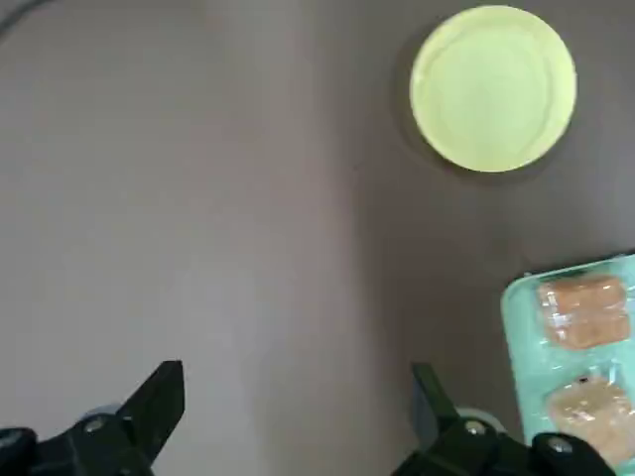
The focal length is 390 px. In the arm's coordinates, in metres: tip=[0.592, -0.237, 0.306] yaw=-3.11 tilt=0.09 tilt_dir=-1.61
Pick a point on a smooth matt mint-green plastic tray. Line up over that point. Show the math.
Smooth matt mint-green plastic tray: at (543, 366)
Spot straight below the gripper: (315, 275)
Offset right in the picture ≈ 0.280 m
Offset up in the picture ≈ -0.114 m
Picture right, in the arm's axes = (cos(yaw), sin(yaw)) = (cos(-3.11), sin(-3.11)) = (-1.000, -0.032)
Picture up, in the arm's axes = (-sin(yaw), cos(yaw)) = (0.032, -1.000)
Move = offset right · picture right + offset up · picture up = 0.280 · (-1.000, -0.032) + (-0.114) · (0.032, -1.000) = (-0.284, 0.105) m
Goal = tip + move = (0.592, -0.237) + (-0.284, 0.105) = (0.308, -0.132) m
Length of the move = √((-0.284)² + 0.105²) = 0.303 m
Already lined up (within 0.02 m)? 0.303 ≥ 0.02, so no
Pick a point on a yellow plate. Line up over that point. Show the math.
Yellow plate: at (494, 83)
Spot straight below the gripper: (315, 275)
Offset right in the picture ≈ 0.209 m
Offset up in the picture ≈ 0.225 m
Picture right, in the arm's axes = (cos(yaw), sin(yaw)) = (cos(-3.11), sin(-3.11)) = (-1.000, -0.032)
Picture up, in the arm's axes = (-sin(yaw), cos(yaw)) = (0.032, -1.000)
Move = offset right · picture right + offset up · picture up = 0.209 · (-1.000, -0.032) + 0.225 · (0.032, -1.000) = (-0.202, -0.232) m
Goal = tip + move = (0.592, -0.237) + (-0.202, -0.232) = (0.390, -0.469) m
Length of the move = √((-0.202)² + (-0.232)²) = 0.308 m
Already lined up (within 0.02 m)? 0.308 ≥ 0.02, so no
